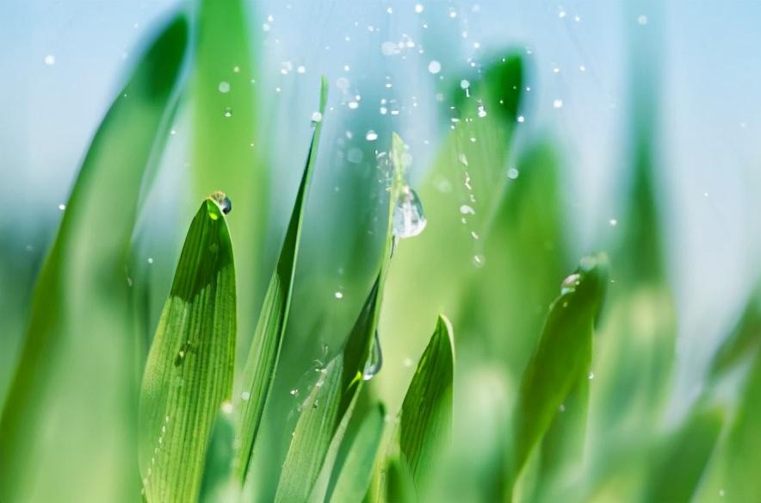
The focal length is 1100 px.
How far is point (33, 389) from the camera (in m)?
0.094
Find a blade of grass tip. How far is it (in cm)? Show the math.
Position in the image: (273, 319)
Edges: (238, 477), (324, 81)
Size in pixels = √((324 − 238)² + (477 − 81)²) = 405 px
Physical size ≈ 3.0 cm
Distance = focal length × physical size / size in pixels = 1100 × 3.0 / 405 = 8.1 cm
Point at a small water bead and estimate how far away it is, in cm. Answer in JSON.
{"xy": [408, 214], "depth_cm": 9.2}
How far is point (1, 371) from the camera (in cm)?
9.5
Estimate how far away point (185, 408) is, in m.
0.080
